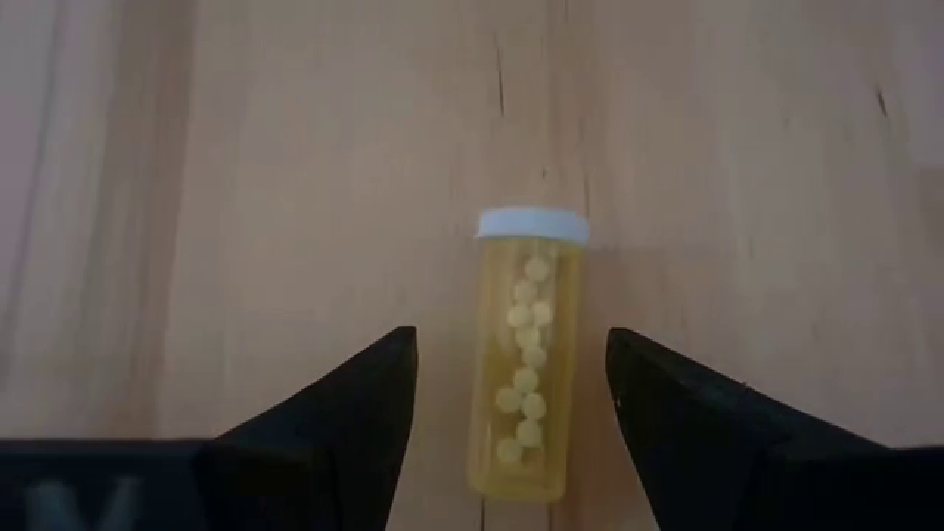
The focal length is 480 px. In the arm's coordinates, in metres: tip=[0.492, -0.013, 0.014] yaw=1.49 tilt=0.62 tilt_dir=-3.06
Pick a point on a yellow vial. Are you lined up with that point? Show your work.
Yellow vial: at (525, 369)
Going straight down, the gripper lands at: (520, 356)
Offset right in the picture ≈ 0.001 m
Offset up in the picture ≈ -0.003 m
Picture right, in the arm's axes = (cos(yaw), sin(yaw)) = (cos(1.49), sin(1.49)) = (0.081, 0.997)
Picture up, in the arm's axes = (-sin(yaw), cos(yaw)) = (-0.997, 0.081)
Move = offset right · picture right + offset up · picture up = 0.001 · (0.081, 0.997) + (-0.003) · (-0.997, 0.081) = (0.003, 0.001) m
Goal = tip + move = (0.492, -0.013) + (0.003, 0.001) = (0.495, -0.012) m
Distance to move = √(0.003² + 0.001²) = 0.003 m
Lined up (within 0.02 m)? 0.003 < 0.02, so yes
